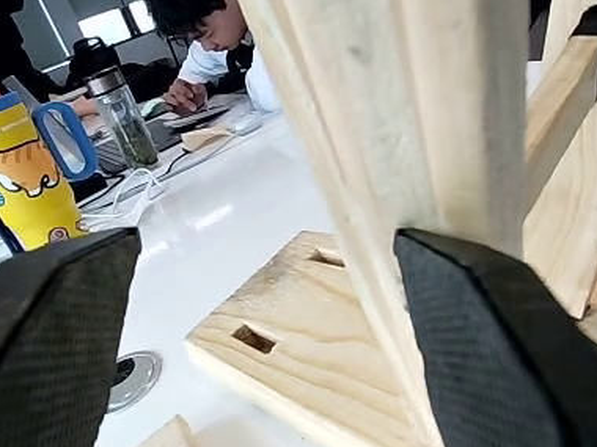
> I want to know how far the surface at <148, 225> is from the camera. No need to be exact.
About 60 cm.
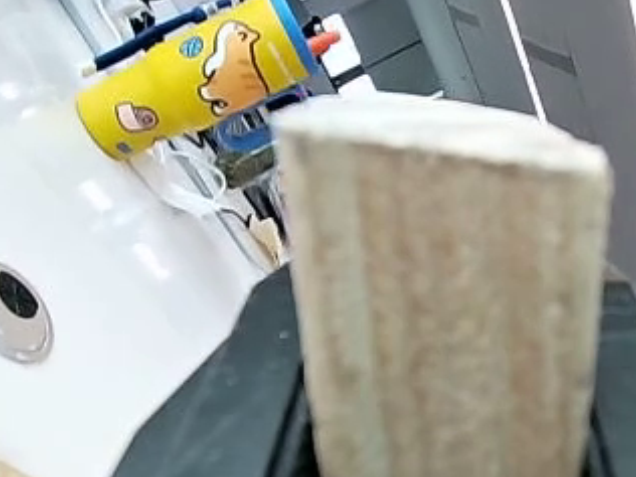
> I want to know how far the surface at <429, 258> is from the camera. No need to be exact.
About 5 cm.
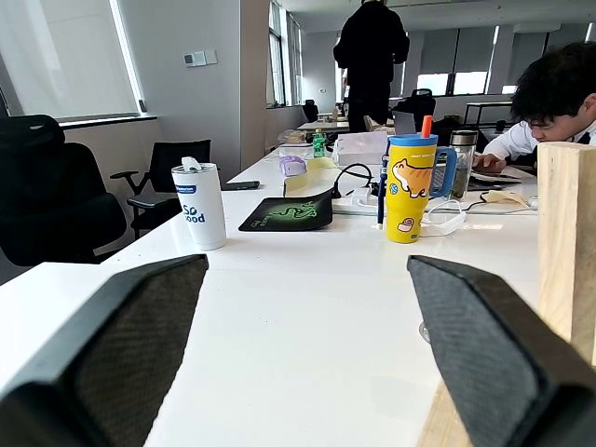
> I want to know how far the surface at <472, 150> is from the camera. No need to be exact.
About 77 cm.
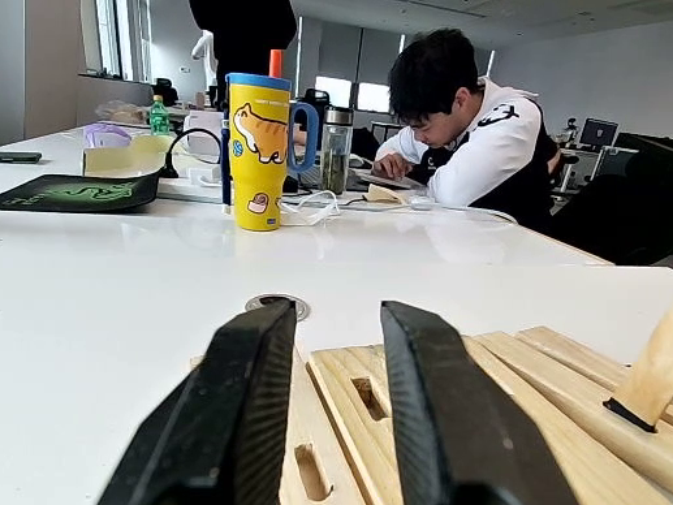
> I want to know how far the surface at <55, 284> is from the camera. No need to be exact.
About 36 cm.
